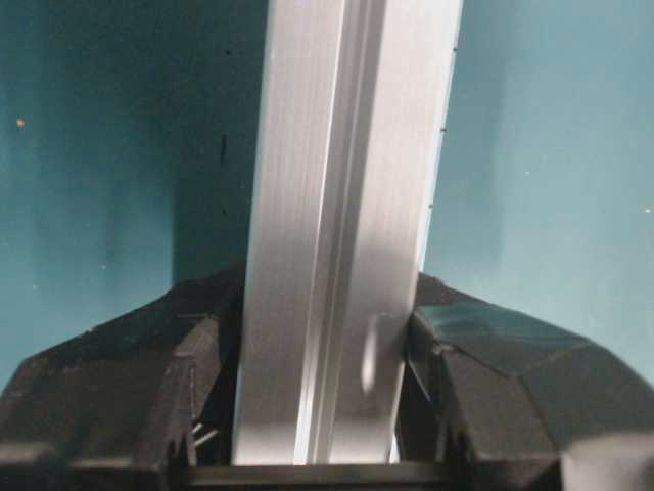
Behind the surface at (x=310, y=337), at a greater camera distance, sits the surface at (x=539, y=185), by 5 centimeters.
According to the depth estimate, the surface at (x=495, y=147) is 16 centimeters from the camera.
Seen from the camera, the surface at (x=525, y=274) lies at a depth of 17 centimeters.
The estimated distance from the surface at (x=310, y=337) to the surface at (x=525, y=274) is 8 centimeters.
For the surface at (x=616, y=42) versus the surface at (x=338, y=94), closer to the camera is the surface at (x=338, y=94).
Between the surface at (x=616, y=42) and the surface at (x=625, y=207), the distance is 4 centimeters.
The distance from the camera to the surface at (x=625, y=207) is 17 centimeters.
